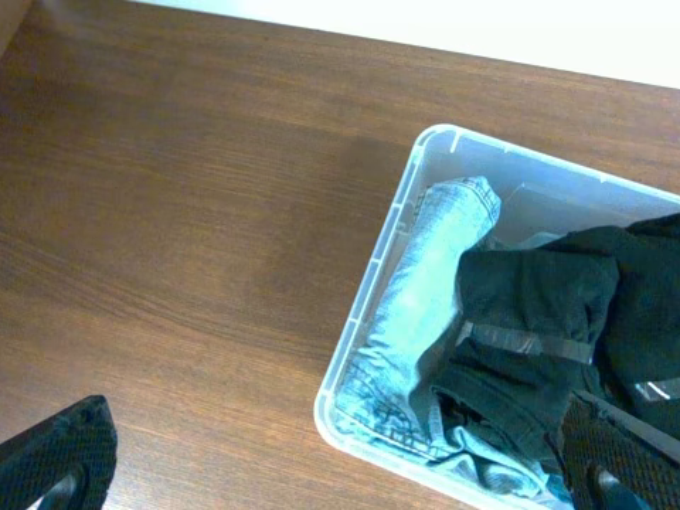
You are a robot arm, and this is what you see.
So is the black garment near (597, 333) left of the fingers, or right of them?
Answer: right
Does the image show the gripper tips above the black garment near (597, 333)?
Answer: no
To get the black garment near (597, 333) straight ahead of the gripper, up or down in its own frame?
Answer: down
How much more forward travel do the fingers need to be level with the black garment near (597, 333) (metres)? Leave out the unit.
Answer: 0.189
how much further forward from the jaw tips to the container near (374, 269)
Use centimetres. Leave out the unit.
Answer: 24.8
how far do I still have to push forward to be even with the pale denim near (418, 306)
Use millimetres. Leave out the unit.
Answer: 238
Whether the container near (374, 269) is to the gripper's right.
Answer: yes
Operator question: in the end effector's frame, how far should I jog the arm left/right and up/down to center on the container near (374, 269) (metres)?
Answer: right 0.025 and down 0.096
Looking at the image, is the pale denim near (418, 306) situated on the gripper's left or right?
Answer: right
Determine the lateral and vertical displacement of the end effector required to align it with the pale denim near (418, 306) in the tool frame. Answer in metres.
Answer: right 0.060 and down 0.123
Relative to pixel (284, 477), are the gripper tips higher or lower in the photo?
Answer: higher
